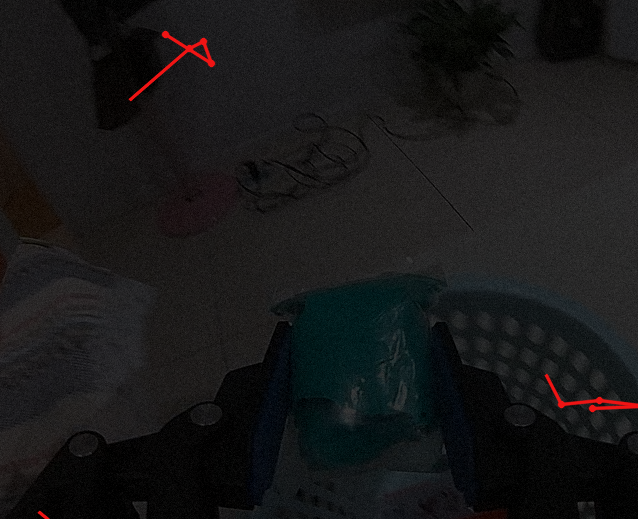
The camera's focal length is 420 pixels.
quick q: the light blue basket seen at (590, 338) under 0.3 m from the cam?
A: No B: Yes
B
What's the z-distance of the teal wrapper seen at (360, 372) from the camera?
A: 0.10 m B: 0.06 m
A
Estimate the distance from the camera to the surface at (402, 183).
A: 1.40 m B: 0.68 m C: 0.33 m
A
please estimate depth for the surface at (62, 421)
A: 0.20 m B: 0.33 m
A
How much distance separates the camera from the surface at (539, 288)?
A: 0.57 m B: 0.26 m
B
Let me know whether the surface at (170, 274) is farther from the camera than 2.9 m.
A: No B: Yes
A
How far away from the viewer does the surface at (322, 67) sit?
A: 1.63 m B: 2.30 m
A
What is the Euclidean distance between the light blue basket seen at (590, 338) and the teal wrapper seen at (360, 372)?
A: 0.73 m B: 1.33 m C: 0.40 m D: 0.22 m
D
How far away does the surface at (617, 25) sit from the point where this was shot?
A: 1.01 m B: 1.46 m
B
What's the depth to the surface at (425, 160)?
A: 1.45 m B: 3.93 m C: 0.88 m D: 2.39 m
A
